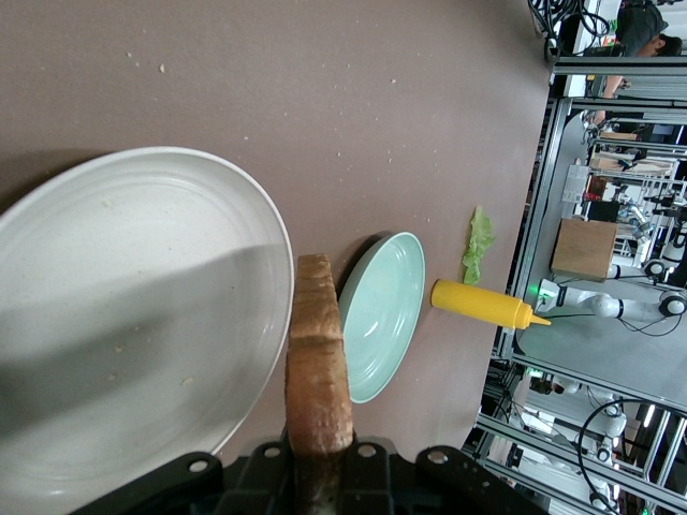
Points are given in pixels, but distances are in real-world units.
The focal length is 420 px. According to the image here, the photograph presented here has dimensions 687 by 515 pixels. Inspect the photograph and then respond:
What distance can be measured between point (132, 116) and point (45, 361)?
12.6 centimetres

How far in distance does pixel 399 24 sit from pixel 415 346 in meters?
0.482

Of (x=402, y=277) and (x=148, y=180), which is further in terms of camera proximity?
(x=402, y=277)

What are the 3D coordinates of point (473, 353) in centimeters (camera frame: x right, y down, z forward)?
(36.4, 26.1, 119.0)

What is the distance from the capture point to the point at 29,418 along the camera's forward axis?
0.616 ft

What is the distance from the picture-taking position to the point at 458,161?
0.658 metres

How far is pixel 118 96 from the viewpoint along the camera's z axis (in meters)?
0.204

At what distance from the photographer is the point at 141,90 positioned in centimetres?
21.3

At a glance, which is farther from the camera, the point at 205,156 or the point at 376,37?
the point at 376,37

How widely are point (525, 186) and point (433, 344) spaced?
0.706 m

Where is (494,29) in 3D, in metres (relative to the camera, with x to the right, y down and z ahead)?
(0.234, -0.370, 0.655)

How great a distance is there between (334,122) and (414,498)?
0.312 meters

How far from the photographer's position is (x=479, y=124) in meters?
0.706

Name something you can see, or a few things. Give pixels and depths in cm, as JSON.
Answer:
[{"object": "slice", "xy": [319, 370], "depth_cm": 12.4}]

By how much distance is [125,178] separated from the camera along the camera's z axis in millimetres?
200

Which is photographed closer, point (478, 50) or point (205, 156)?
point (205, 156)

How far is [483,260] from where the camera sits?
98.8 centimetres

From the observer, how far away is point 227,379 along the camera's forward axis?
295 mm
